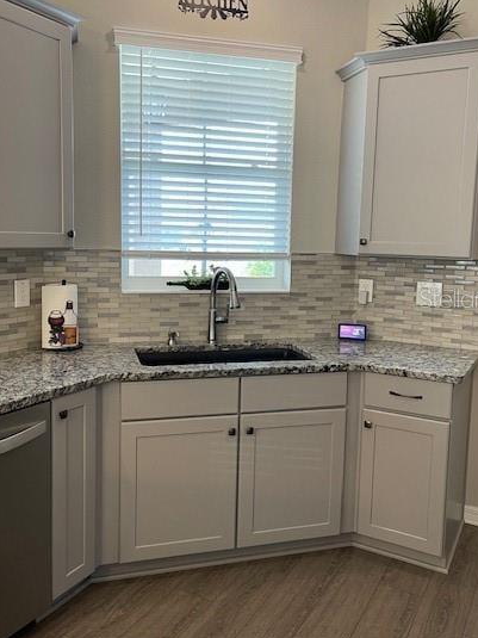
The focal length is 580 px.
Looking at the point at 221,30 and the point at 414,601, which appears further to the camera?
the point at 221,30

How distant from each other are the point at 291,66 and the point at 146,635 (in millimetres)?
2670

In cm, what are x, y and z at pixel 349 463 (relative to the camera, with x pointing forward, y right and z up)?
(273, 51, -67)

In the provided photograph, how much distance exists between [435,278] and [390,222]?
1.44 feet

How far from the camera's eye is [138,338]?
2.93 meters

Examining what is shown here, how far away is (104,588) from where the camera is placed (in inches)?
96.5

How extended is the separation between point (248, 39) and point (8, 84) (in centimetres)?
129

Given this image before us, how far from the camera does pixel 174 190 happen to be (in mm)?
2930

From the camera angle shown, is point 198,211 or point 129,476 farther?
point 198,211

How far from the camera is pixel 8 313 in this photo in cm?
262

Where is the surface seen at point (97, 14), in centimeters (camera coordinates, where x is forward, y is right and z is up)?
(269, -66, 142)

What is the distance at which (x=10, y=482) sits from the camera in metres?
1.97

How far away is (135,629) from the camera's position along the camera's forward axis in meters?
2.21

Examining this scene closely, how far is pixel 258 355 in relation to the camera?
3027mm

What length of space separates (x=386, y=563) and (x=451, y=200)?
5.52ft

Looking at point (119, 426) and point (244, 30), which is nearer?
point (119, 426)

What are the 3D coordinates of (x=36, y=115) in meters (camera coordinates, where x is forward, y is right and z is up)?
(2.30, -0.81, 0.81)

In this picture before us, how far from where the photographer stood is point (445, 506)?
2.54m

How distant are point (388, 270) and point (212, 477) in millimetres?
1460

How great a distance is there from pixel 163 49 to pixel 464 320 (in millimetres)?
2009

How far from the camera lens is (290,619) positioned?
2.28m
